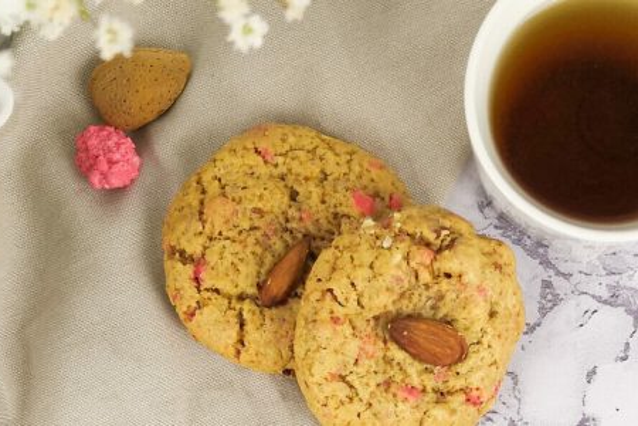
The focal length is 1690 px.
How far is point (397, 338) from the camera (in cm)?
47.0
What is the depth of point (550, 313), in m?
0.550
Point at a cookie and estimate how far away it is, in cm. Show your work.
Pixel: (262, 233)
Edges: (187, 331), (335, 139)
Apparent size = √((335 - 187)² + (331 - 139)²) = 242 px
Physical size ≈ 7.1 cm
Depth = focal length × physical size / apparent size = 1690 × 7.1 / 242 = 49.6 cm
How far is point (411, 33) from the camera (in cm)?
52.9
